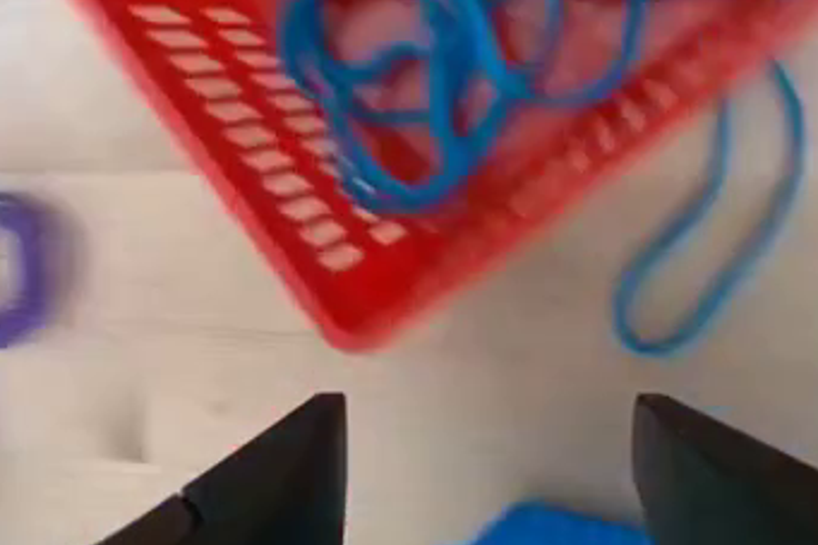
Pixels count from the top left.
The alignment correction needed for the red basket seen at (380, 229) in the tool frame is 0.022 meters to the left and 0.003 meters up.
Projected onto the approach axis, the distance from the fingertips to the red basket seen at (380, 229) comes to 0.092 meters.
